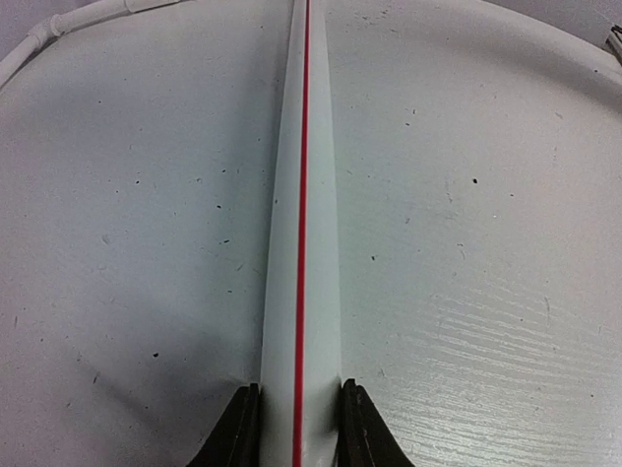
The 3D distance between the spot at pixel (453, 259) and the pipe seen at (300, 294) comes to 6.2 cm.
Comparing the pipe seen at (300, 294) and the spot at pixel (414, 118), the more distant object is the spot at pixel (414, 118).
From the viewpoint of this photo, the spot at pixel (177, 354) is 10.8 cm away.
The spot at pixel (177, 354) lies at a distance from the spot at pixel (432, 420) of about 9.1 cm.
